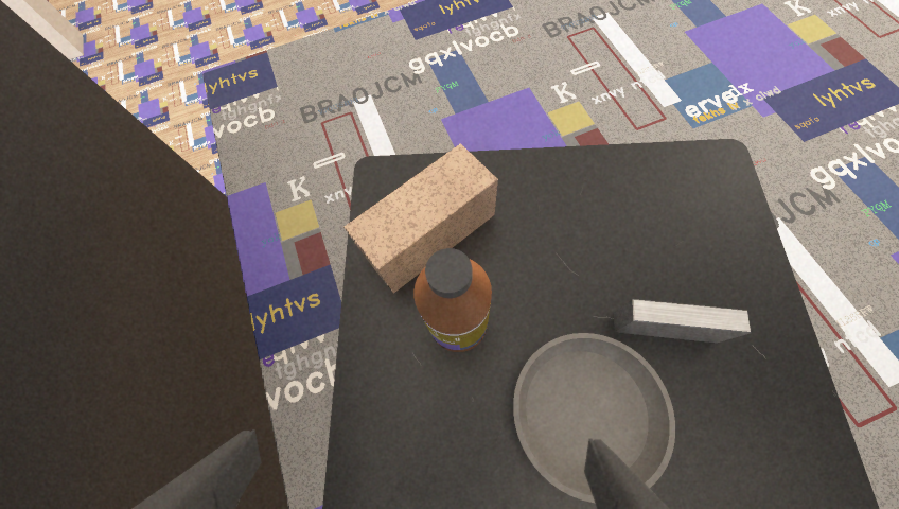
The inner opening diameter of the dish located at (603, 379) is 125 mm.
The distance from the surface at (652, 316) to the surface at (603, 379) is 75 mm.
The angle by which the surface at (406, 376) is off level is 0°.
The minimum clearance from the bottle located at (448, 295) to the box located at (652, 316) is 123 mm.
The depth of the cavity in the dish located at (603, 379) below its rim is 21 mm.
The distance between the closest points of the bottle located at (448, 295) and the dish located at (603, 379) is 46 mm.
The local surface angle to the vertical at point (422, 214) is 90°.
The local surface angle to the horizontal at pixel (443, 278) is 0°.
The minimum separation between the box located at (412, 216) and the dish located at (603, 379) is 137 mm.
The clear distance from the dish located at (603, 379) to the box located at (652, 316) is 14 mm.
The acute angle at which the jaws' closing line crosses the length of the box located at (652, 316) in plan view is 6°.
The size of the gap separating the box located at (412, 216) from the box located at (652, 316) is 159 mm.
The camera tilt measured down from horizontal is 68°.
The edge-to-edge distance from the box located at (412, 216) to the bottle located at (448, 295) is 38 mm.
